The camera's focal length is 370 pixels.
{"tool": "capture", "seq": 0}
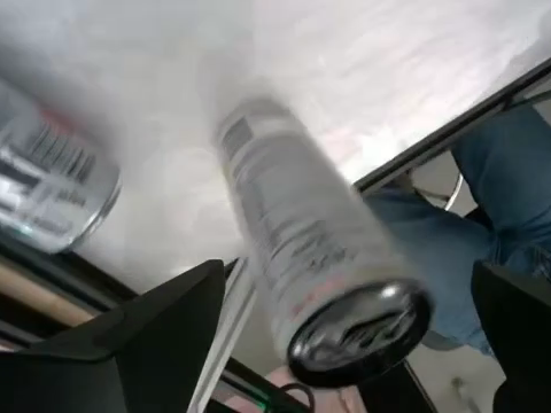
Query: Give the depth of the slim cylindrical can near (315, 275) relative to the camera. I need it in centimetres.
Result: 11.6cm.
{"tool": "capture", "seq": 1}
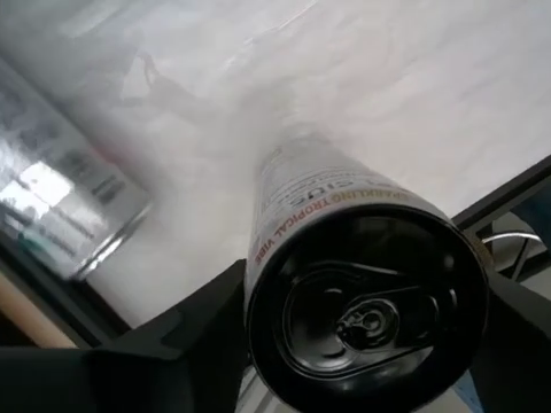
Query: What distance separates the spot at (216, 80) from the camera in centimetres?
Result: 21.2cm.
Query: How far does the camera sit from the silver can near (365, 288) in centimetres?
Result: 7.9cm.
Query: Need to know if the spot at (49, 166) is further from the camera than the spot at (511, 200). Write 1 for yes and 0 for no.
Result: 0
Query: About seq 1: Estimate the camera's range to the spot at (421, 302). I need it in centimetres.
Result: 7.9cm.
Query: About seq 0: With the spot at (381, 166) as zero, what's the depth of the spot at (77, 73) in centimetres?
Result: -8.3cm.
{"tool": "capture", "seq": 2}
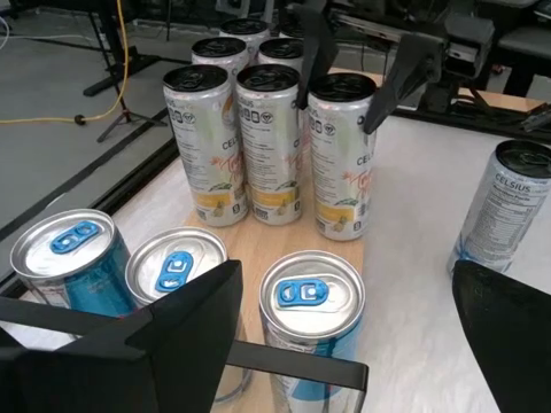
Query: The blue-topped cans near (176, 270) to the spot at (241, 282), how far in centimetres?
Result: 9.7cm.
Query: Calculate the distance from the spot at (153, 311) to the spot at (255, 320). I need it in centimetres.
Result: 25.2cm.
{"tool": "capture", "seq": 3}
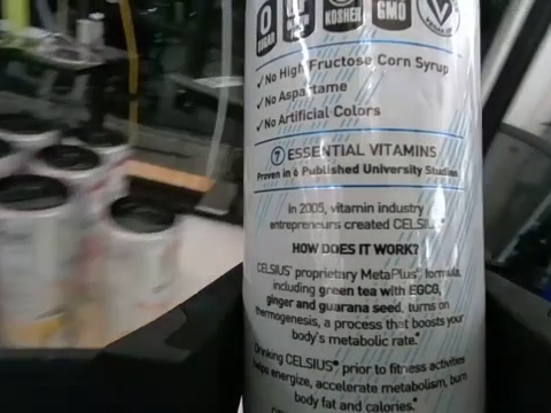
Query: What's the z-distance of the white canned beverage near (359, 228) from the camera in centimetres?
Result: 6.7cm.
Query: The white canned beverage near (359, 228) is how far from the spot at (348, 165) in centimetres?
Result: 1.2cm.
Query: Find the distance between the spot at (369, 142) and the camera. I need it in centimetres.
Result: 6.9cm.
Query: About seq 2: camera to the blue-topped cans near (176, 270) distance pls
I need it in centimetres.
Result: 19.3cm.
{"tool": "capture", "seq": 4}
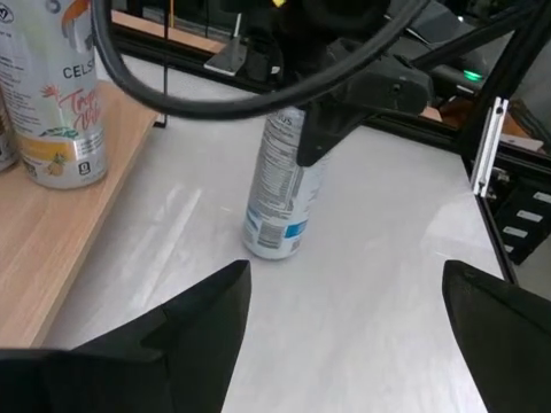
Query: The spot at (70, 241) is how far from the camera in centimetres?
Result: 26.9cm.
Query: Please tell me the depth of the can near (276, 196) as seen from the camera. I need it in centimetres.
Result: 28.3cm.
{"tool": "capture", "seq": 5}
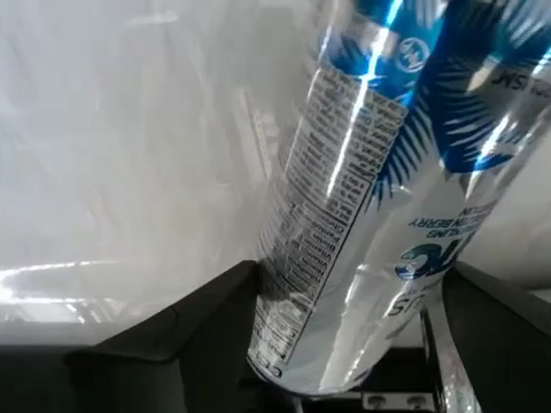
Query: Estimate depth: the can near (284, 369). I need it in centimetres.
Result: 10.8cm.
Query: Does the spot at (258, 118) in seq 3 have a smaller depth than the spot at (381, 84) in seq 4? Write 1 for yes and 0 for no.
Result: 1
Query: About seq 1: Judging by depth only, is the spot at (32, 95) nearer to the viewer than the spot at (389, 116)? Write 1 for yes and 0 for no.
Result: 1
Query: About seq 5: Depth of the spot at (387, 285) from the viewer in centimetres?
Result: 8.9cm.
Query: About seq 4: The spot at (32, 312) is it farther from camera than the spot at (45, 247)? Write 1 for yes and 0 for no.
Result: 0
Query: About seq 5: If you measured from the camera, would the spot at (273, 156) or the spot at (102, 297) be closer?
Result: The spot at (273, 156).
